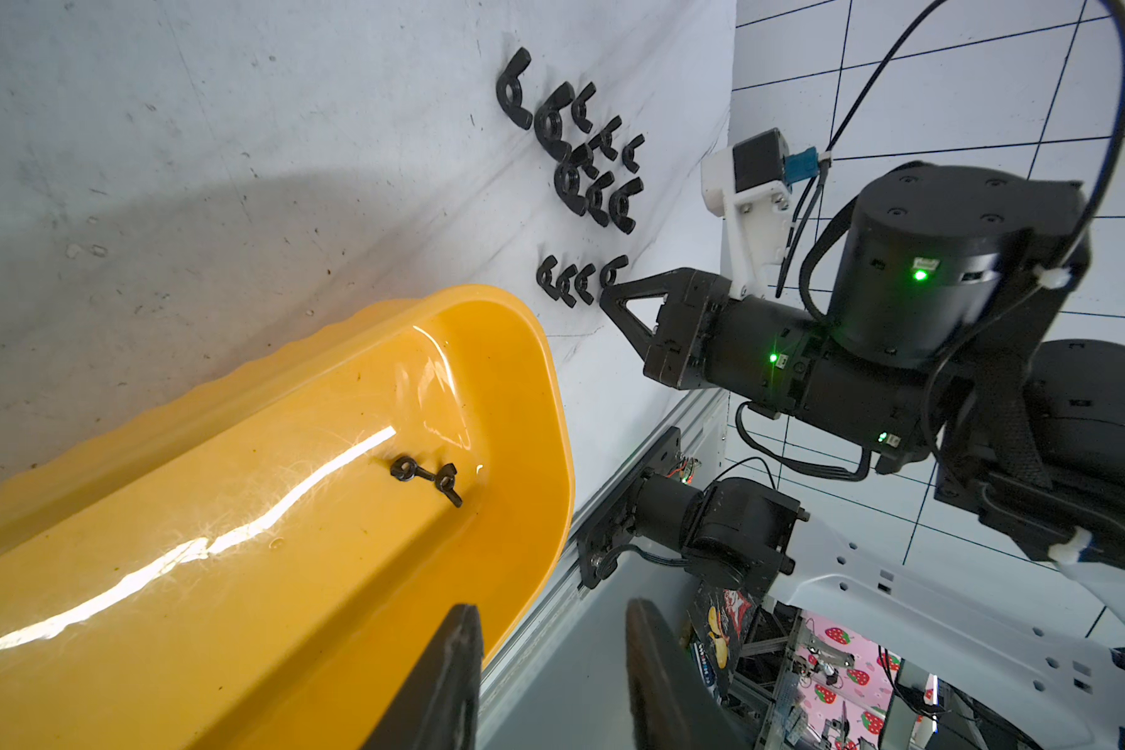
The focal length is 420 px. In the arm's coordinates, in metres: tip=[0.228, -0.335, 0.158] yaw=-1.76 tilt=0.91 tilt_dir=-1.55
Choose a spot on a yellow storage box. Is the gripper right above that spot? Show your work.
Yellow storage box: pixel (283, 588)
Where the gripper would land: (286, 447)
Offset right in the picture ≈ -0.009 m
Offset up in the picture ≈ -0.063 m
Picture right, in the arm's axes = (cos(yaw), sin(yaw)) = (cos(-1.76), sin(-1.76)) = (-0.188, -0.982)
Picture up, in the arm's axes = (-sin(yaw), cos(yaw)) = (0.982, -0.188)
Move = offset right × picture right + offset up × picture up = -0.009 × (-0.188, -0.982) + (-0.063) × (0.982, -0.188) = (-0.060, 0.021) m
New position = tip + move = (0.228, -0.335) + (-0.060, 0.021) = (0.168, -0.314) m
Length of the move = √((-0.060)² + 0.021²) = 0.064 m
Lined up (within 0.02 m)? 0.064 ≥ 0.02, so no
